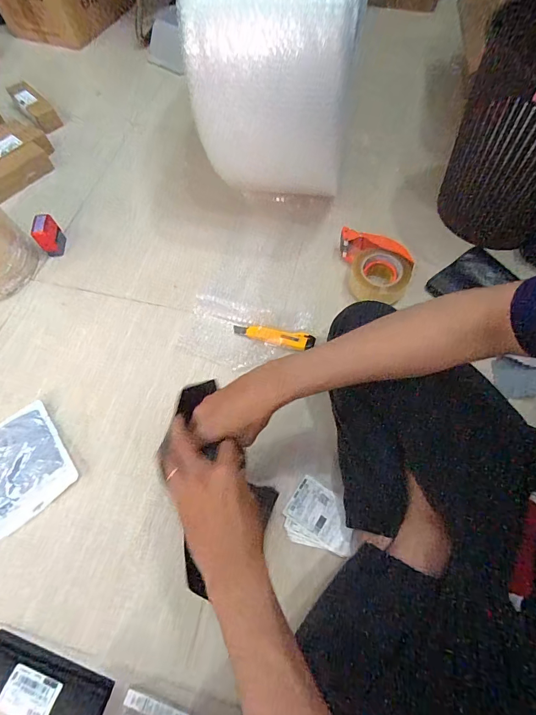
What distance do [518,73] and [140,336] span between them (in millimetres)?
891

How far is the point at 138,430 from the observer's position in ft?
2.402

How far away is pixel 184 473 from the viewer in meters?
0.425

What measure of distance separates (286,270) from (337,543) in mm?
560

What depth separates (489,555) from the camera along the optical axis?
49.6cm

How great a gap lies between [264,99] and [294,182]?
0.247 meters

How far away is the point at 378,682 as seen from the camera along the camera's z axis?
0.456m

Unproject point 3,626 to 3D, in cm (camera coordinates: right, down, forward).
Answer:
(-40.6, 41.0, 61.7)

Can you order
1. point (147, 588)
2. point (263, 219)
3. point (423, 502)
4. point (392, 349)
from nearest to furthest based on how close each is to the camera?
1. point (392, 349)
2. point (423, 502)
3. point (147, 588)
4. point (263, 219)

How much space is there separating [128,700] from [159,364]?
20.20 inches

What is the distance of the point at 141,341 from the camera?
0.802 metres

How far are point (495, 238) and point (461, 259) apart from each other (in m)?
0.127

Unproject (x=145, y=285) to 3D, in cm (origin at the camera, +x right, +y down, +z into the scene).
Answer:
(-28.4, -17.2, 88.3)

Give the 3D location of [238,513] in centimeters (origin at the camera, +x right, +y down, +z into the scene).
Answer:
(-3.1, 16.2, 41.1)

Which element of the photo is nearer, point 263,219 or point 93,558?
point 93,558

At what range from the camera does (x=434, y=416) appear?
584 millimetres

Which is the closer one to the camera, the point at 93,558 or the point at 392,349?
the point at 392,349

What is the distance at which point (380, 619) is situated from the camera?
1.633 feet

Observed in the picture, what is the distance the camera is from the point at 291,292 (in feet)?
2.773

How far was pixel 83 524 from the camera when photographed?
0.672 m

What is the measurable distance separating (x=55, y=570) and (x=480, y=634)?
0.622 meters

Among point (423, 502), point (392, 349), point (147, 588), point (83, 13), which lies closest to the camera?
point (392, 349)

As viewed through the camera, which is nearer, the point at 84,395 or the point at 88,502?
the point at 88,502
